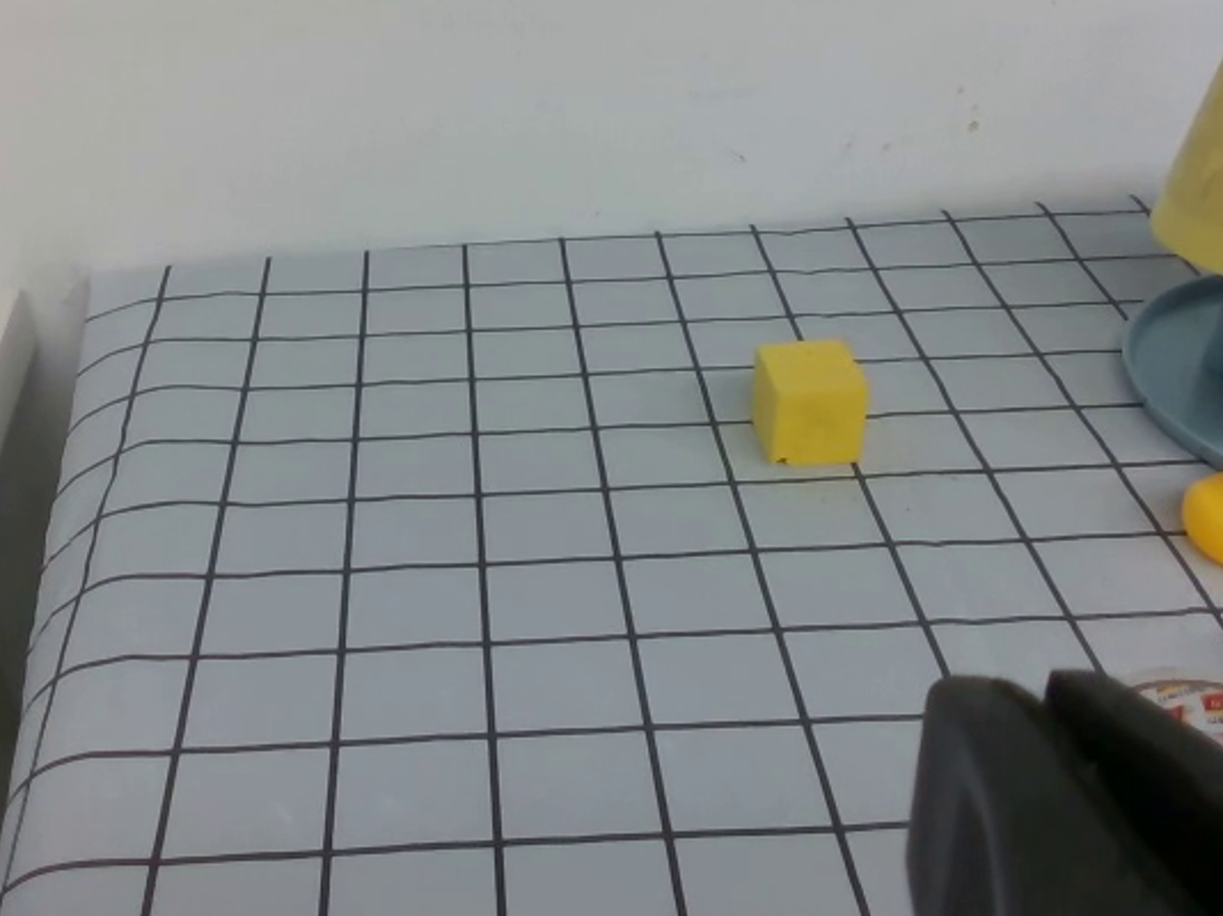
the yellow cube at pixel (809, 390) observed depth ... 19.3 inches
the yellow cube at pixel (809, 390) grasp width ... 1.6 inches
